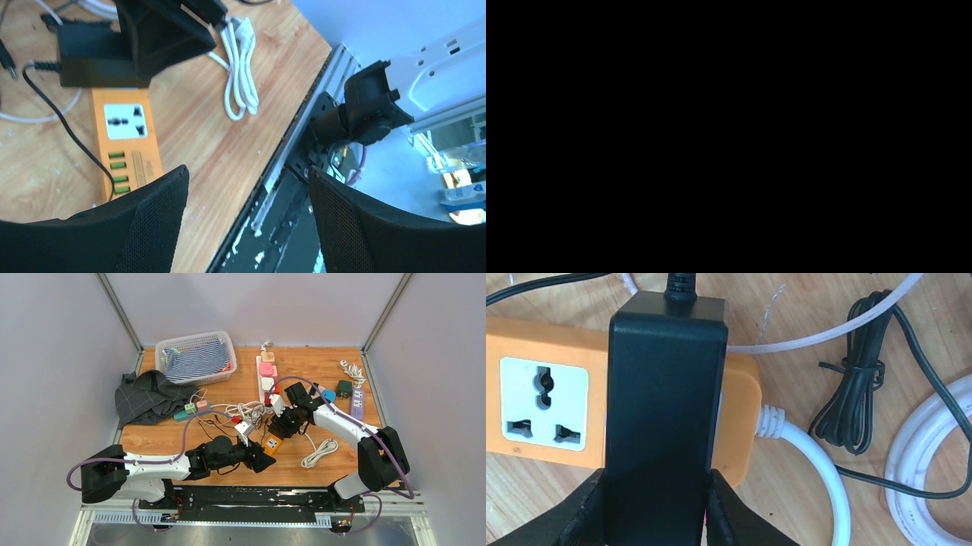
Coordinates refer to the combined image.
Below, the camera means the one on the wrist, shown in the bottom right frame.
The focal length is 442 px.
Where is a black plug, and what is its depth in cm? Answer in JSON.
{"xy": [664, 402], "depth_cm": 11.5}
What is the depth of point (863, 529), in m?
0.20
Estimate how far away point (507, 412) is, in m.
0.17
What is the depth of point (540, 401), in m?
0.17
